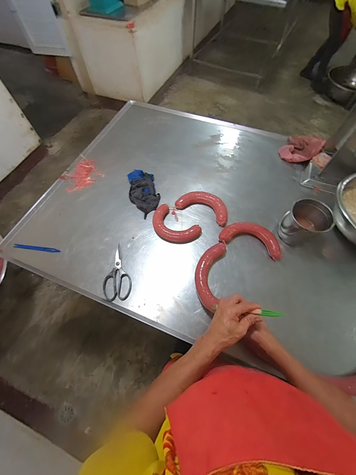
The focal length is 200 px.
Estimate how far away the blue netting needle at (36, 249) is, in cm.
74.0
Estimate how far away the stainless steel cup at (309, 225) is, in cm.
69.6
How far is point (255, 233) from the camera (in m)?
0.704
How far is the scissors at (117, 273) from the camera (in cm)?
68.9
